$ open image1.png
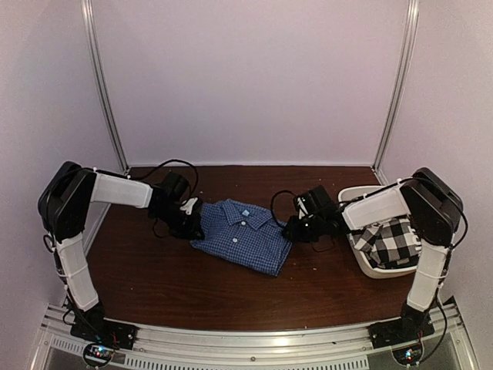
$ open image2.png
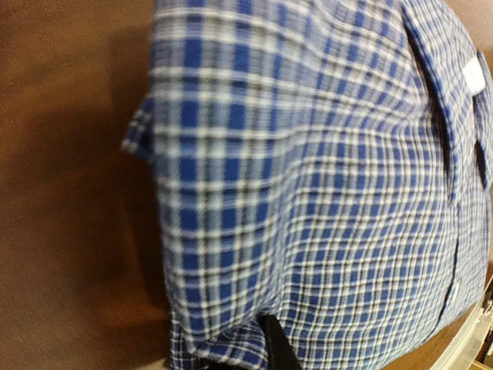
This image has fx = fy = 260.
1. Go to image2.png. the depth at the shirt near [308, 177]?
3.7 inches
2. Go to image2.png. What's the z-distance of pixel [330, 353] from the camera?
4.2 inches
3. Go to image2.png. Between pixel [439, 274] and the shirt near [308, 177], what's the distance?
4.4 inches
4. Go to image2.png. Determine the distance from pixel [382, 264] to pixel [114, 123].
4.9 inches
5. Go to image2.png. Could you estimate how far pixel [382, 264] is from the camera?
4.4 inches
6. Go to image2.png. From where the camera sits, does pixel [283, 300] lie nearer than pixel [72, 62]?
No
